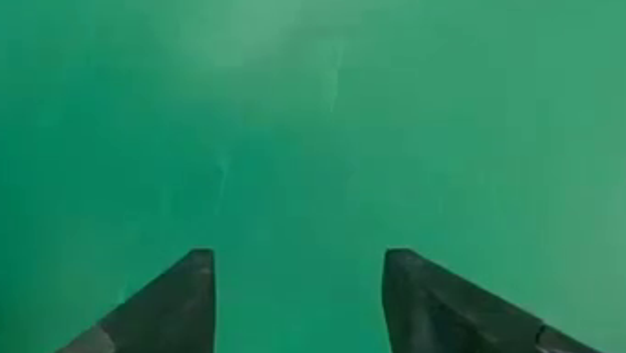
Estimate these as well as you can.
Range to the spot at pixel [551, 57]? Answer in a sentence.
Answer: In this image, the depth of the spot at pixel [551, 57] is roughly 196 mm.
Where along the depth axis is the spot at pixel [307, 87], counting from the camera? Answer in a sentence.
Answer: In this image, the depth of the spot at pixel [307, 87] is roughly 169 mm.
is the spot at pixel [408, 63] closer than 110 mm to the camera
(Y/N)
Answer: N.
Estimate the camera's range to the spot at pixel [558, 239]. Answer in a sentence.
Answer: The spot at pixel [558, 239] is at a depth of 210 mm.
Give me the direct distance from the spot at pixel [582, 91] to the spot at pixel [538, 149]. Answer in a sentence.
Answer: The Euclidean distance from the spot at pixel [582, 91] to the spot at pixel [538, 149] measures 24 mm.
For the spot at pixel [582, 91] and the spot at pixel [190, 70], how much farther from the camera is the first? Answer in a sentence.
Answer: The depth gap between the spot at pixel [190, 70] and the farther spot at pixel [582, 91] is 46 mm.
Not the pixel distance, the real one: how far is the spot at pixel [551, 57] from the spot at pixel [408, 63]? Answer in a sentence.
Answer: From the spot at pixel [551, 57] to the spot at pixel [408, 63] it is 50 mm.
